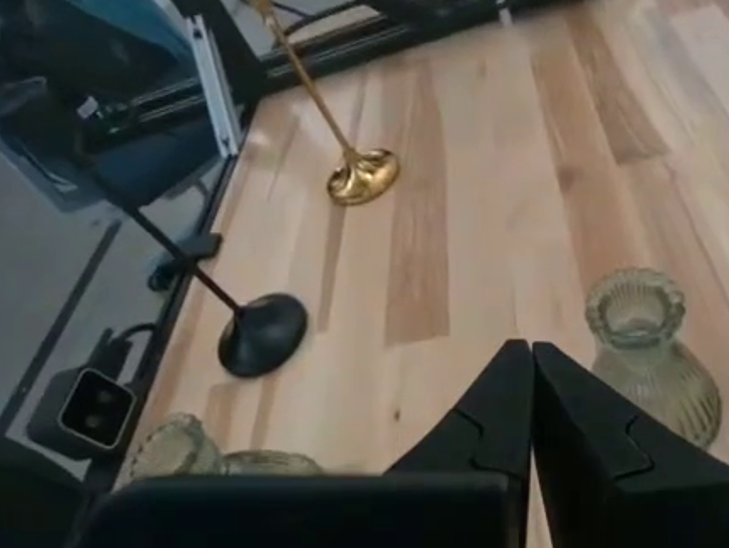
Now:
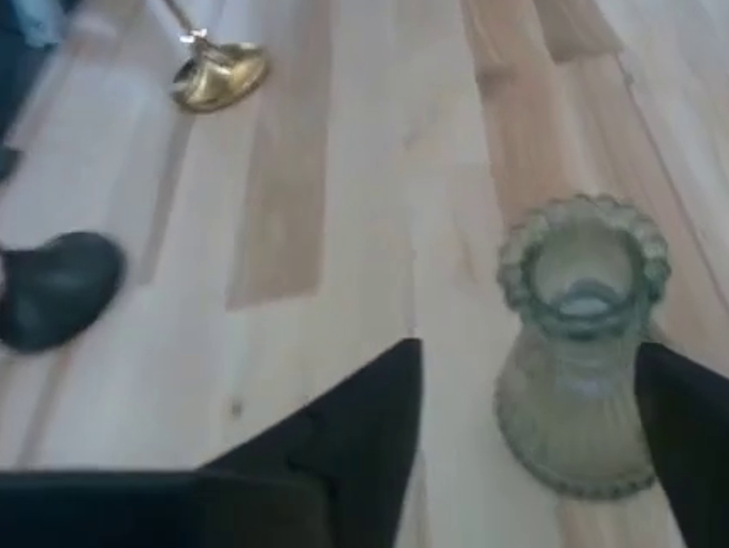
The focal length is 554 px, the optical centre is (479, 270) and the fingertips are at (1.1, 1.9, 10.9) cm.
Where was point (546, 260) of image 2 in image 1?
[613, 306]
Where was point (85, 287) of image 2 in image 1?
[284, 333]
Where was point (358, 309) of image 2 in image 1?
[479, 347]
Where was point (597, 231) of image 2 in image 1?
[644, 289]
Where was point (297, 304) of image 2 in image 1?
[434, 344]
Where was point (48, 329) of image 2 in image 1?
[260, 363]
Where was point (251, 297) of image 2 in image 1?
[401, 340]
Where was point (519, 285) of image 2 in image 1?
[597, 319]
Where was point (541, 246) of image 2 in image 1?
[610, 298]
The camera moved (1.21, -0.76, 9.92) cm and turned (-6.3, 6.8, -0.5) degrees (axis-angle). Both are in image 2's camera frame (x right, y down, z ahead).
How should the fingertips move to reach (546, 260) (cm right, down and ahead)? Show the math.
In image 1: (613, 306)
Lens distortion: small
With the camera's turn undone = (613, 306) rotated by (6.3, -6.8, 0.5) degrees = (545, 246)
Parallax in y = 246 - 260 = -14 px
Pixels from centre = 246 - 270 = -24 px
Depth = (focal length * move down - pixels from centre * move ahead) / parallax = (554 * (-0.76) - (-24) * 9.92) / (-14) = (-421.04 - (-238.08)) / (-14) = -182.96 / (-14) = 13.1 cm
Right of the camera = (x - centre x) * depth / focal length = (546 - 479) * 13.1 / 554 = 1.6 cm
Down from the camera = (y - centre y) * depth / focal length = (260 - 270) * 13.1 / 554 = -0.2 cm
From the fingertips = (right, down, depth) - fingertips = (1.6, -0.2, 13.1) - (1.1, 1.9, 10.9) = (0.5, -2.1, 2.2) cm
Would closing now pinch that exact spot? no
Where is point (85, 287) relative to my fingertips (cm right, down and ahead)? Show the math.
In image 1: (284, 333)
Lens distortion: small
With the camera's turn undone = (284, 333) rotated by (6.3, -6.8, 0.5) degrees = (208, 271)
Parallax in x = 208 - 85 = 123 px
Pixels from centre = 208 - 479 = -271 px
Depth = (focal length * move right - pixels from centre * move ahead) / parallax = (554 * 1.21 - (-271) * 9.92) / 123 = (670.34 - (-2688.32)) / 123 = 3358.66 / 123 = 27.3 cm
Right of the camera ≈ -19.6 cm
Down from the camera ≈ 0.9 cm
From the fingertips = (right, down, depth) - fingertips = (-19.6, 0.9, 27.3) - (1.1, 1.9, 10.9) = (-20.7, -1.0, 16.4) cm
Would closing now pinch that exact spot? no
